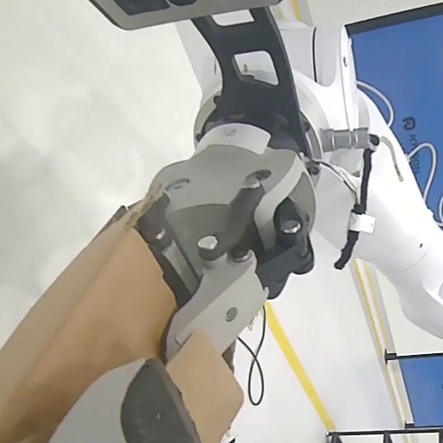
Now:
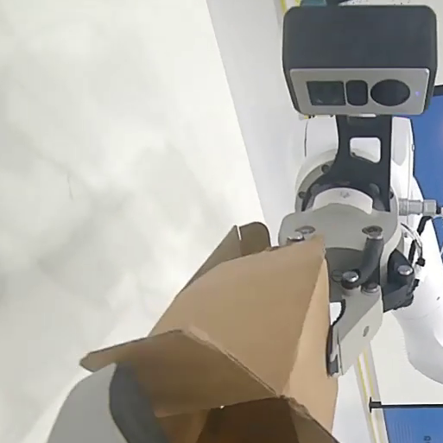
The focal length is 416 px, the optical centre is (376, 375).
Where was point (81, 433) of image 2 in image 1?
on the gripper
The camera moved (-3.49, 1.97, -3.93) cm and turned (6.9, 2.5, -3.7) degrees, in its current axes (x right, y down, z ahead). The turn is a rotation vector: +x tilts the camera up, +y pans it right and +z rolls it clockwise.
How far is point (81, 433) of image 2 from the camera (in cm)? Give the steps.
Match in image 1: it moves with the camera, so can't triangulate
Estimated depth ≈ 8.7 cm
